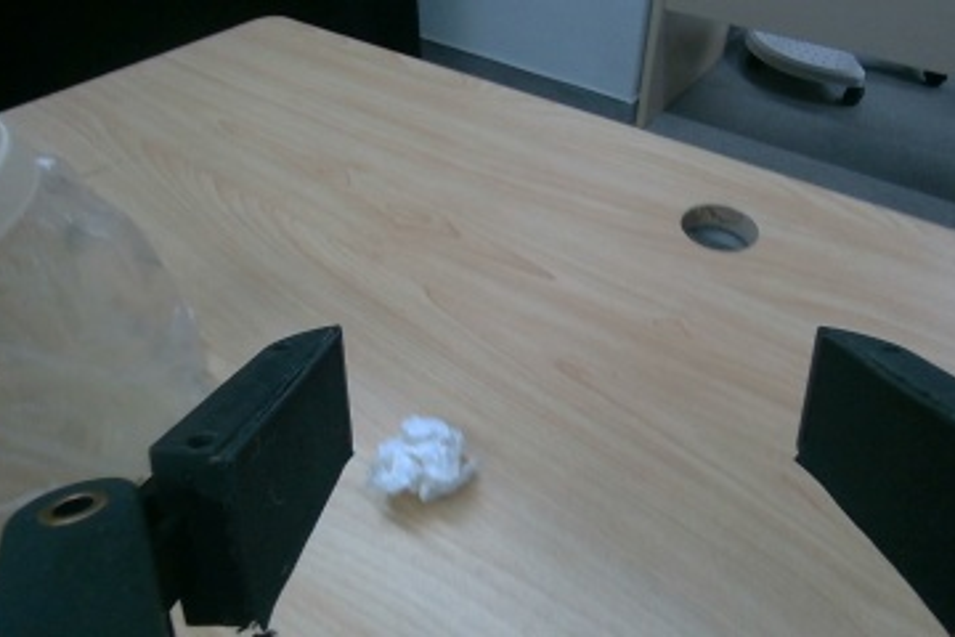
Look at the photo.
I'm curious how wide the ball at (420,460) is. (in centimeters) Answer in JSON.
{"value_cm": 3.8}
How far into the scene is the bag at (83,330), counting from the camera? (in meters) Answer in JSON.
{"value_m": 0.204}
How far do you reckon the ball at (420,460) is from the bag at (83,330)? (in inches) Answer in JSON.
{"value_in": 5.1}
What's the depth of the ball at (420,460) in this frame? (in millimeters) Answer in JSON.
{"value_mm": 232}
